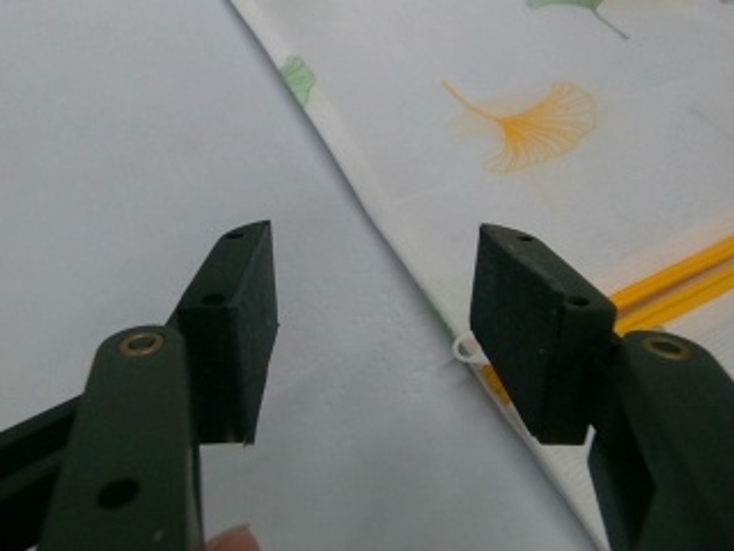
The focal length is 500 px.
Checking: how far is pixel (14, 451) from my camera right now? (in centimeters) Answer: 6.5 cm
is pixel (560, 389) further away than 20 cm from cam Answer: no
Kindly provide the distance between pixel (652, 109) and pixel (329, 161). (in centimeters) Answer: 13.3 cm
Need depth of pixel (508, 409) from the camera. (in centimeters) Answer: 14.4 cm
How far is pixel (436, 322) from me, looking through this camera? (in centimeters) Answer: 15.8 cm
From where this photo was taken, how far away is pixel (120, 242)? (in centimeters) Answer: 16.8 cm
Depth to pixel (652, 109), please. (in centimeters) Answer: 20.6 cm
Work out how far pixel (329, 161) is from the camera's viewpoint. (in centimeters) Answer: 18.9 cm
